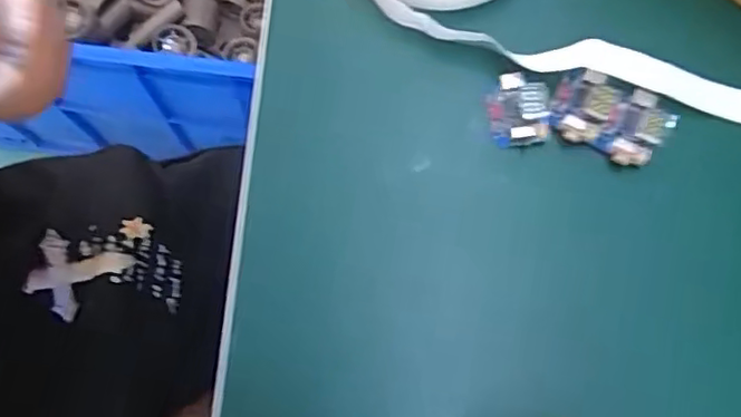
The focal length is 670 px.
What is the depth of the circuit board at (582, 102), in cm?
27.7
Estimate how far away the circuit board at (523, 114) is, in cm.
27.6
